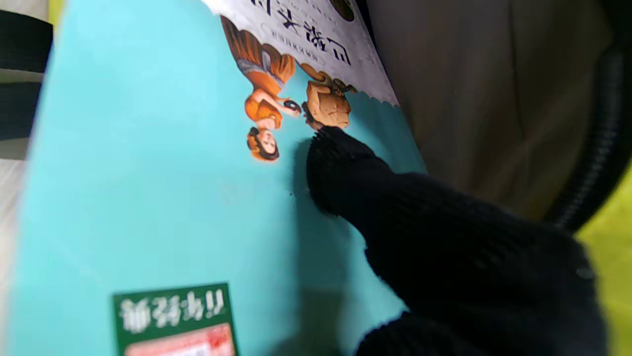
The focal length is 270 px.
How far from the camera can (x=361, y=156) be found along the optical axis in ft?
0.305

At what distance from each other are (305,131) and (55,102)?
0.273ft

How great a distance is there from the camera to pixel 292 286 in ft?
0.299

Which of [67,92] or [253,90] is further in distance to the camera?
[253,90]

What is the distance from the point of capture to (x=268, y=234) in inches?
3.65

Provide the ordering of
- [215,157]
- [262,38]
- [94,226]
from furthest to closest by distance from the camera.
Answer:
[262,38], [215,157], [94,226]

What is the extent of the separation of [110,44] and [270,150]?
5.9 cm

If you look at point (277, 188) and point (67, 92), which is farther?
point (277, 188)

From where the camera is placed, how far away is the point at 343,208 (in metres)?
0.087

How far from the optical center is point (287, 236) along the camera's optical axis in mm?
97

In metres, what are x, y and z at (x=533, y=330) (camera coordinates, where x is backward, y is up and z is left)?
(-0.047, -0.027, -0.040)

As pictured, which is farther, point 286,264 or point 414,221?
point 286,264

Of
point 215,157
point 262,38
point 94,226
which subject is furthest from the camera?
point 262,38

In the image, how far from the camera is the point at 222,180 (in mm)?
89

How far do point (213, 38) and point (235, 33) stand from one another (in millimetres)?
13

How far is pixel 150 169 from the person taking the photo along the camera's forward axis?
0.076 metres

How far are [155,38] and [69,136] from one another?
4.5 cm

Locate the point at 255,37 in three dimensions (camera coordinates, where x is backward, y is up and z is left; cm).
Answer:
(-12.4, 6.4, 2.3)

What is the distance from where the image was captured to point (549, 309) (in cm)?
4.8

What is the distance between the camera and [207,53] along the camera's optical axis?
0.341 ft

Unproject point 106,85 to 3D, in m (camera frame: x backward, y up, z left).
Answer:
(-0.075, 0.026, 0.056)

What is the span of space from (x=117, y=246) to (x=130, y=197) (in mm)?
13
